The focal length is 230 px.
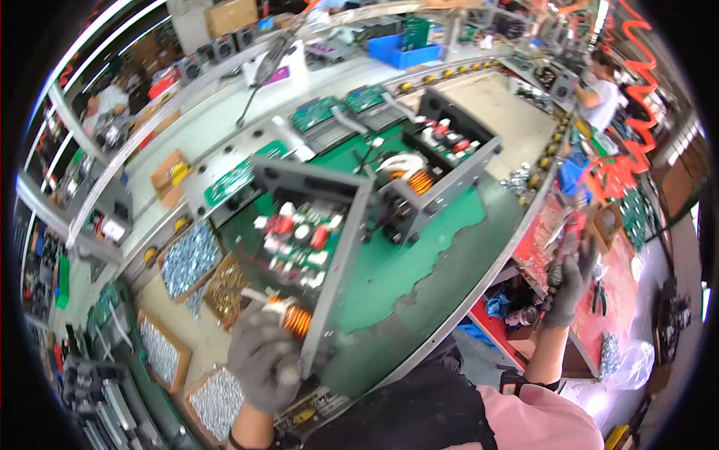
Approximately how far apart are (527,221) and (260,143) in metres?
0.684

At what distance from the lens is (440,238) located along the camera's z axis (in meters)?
0.440

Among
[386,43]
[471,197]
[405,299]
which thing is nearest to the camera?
[405,299]

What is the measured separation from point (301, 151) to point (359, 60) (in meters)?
0.583

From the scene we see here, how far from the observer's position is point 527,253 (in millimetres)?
459

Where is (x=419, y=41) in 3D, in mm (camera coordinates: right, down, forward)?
(257, -901, 810)

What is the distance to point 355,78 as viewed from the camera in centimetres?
70.6

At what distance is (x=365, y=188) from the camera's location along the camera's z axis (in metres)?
0.311

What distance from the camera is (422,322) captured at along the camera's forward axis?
14.82 inches

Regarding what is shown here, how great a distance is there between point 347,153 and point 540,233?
1.806ft

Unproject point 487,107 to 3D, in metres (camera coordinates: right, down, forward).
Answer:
(0.548, -0.548, 0.826)

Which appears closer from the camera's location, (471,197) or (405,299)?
(405,299)

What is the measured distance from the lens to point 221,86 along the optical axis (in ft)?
2.401

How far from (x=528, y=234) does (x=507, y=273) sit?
118 millimetres

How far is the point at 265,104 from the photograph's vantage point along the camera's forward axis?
727 mm

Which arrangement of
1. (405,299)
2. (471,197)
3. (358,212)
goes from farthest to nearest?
(471,197)
(405,299)
(358,212)

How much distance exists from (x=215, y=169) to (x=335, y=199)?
31.5 centimetres

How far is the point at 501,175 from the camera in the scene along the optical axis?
2.167 ft

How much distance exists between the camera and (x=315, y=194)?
357mm

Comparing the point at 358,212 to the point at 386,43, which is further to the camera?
the point at 386,43

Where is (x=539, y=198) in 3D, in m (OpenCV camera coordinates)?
(0.498, -0.088, 0.518)

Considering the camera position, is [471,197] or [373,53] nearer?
[471,197]

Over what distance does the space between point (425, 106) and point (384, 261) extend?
0.379m
